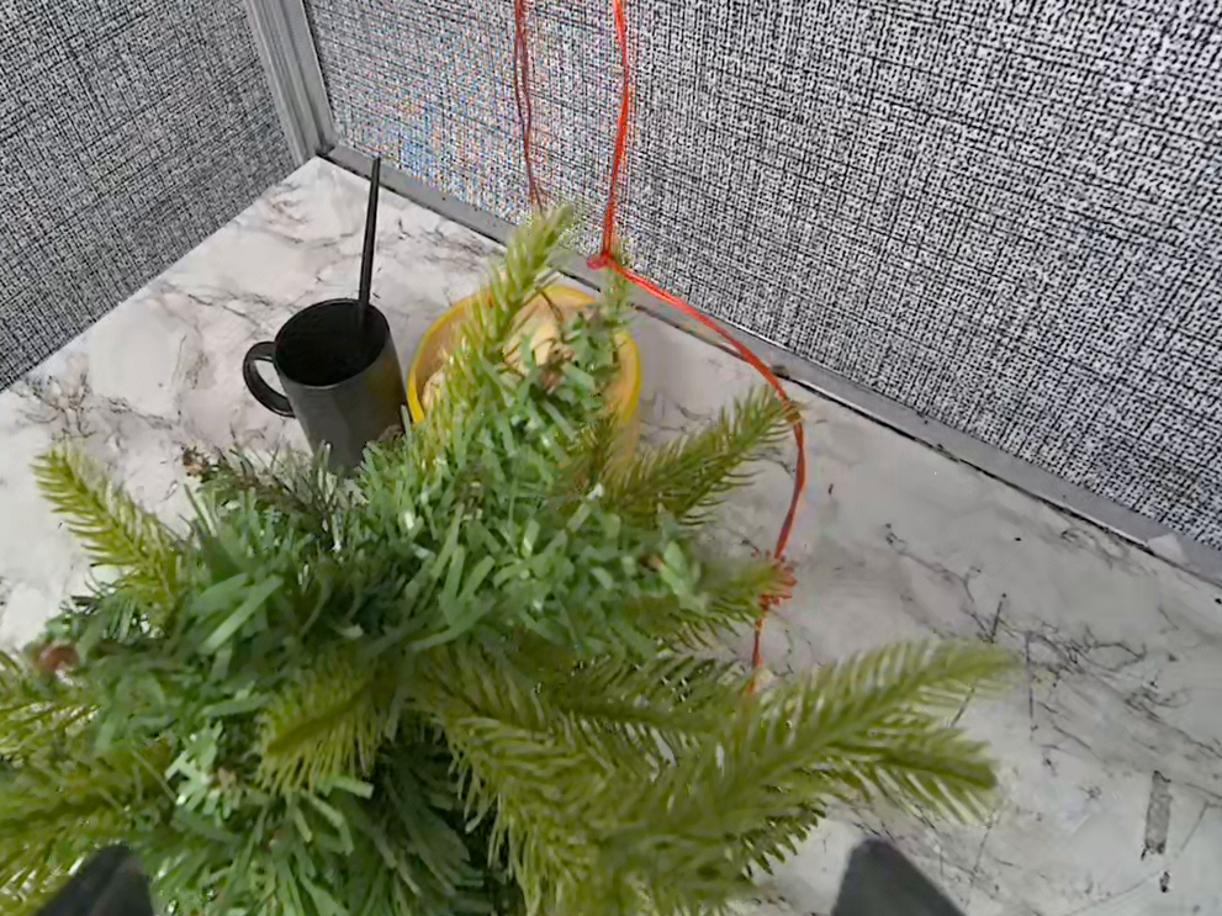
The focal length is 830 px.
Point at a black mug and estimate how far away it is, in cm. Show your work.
Pixel: (331, 350)
Edge pixels: (291, 417), (392, 338)
Apparent span = sqrt((392 - 291)**2 + (417 - 338)**2) = 128 px
Real span ~ 8.7 cm
Distance from the camera = focal length * real span / apparent span = 830 * 8.7 / 128 = 56.4 cm
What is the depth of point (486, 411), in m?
0.15
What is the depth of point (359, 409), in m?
0.57
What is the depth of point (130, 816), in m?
0.17
